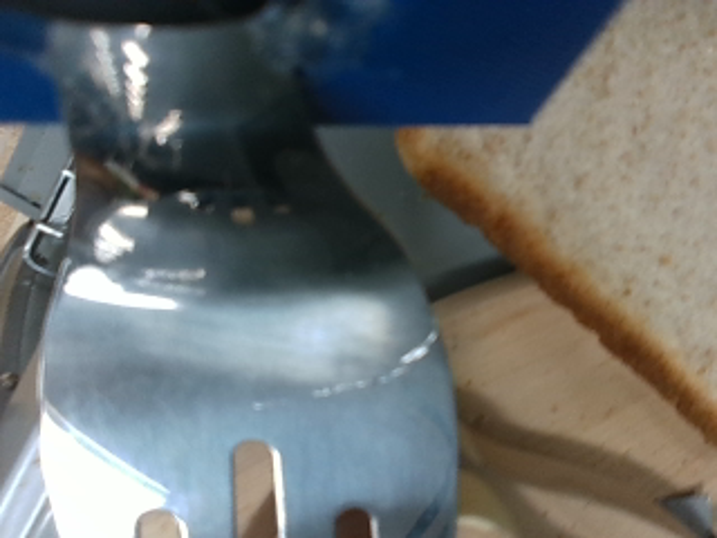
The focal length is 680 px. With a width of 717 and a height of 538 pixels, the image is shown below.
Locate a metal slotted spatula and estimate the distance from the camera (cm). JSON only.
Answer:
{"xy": [247, 337], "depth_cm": 7.9}

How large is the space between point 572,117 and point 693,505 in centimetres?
9.3

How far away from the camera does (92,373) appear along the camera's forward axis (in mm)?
77

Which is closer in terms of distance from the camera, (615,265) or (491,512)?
(491,512)

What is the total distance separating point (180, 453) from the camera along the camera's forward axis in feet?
0.26

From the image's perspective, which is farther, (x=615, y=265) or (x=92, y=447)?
(x=615, y=265)

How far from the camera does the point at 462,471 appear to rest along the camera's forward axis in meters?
0.12

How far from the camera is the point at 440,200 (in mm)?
132

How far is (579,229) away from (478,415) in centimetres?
4.1

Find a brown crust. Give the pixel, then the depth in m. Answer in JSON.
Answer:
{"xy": [541, 261], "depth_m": 0.131}

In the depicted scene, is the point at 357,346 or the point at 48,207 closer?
the point at 357,346

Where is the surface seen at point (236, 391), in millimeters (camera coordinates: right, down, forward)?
(-15, 14, 79)

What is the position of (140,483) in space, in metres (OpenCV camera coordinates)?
(-0.026, 0.024, 0.077)

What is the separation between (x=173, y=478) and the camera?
0.256 feet

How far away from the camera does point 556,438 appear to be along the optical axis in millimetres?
141

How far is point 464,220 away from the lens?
136 mm

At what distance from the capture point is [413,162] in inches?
4.85

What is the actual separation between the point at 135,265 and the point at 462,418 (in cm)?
7.8
